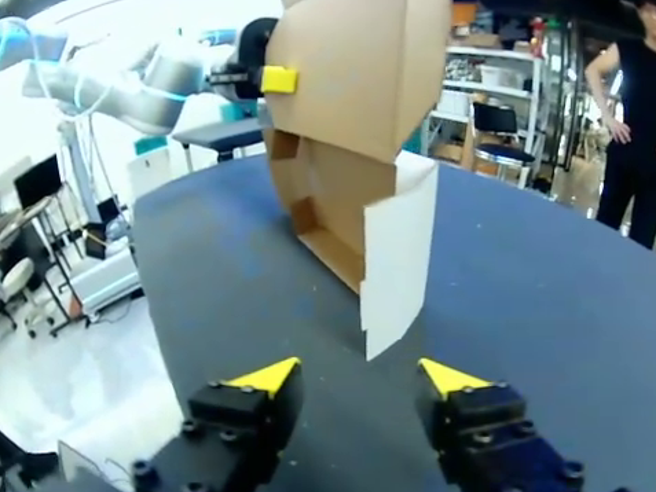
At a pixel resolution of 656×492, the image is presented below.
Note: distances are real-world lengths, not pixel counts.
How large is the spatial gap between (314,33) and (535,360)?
33.4 cm

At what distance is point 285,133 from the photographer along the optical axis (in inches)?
12.62

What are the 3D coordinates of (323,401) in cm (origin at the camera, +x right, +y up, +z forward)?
(-0.5, -11.0, 18.2)

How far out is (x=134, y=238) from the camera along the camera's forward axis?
430 mm

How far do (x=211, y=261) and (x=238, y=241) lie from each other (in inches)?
2.17

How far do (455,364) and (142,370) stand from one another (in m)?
1.376

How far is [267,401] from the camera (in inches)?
3.01

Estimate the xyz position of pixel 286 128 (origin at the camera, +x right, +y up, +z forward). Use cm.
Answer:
(-4.3, 11.8, 27.2)

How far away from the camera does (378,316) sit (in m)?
0.197

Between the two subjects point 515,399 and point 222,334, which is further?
point 222,334

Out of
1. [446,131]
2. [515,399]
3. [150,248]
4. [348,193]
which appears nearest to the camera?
[515,399]

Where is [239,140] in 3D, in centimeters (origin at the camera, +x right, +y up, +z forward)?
(-44.4, 51.9, 131.8)

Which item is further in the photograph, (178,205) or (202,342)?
(178,205)

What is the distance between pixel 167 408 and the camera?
0.892 m

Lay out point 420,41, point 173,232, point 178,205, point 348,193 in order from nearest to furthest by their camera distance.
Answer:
point 420,41
point 348,193
point 173,232
point 178,205

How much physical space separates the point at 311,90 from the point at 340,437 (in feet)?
0.868

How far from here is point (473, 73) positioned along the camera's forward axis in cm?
210.4

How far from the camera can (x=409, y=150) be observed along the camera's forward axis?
110.32 inches

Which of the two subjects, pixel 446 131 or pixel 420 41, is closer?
pixel 420 41

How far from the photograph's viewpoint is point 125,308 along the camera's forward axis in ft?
4.561

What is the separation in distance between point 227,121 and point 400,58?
2.205 m

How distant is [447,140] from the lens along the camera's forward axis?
2853mm

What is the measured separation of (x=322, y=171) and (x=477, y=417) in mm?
295
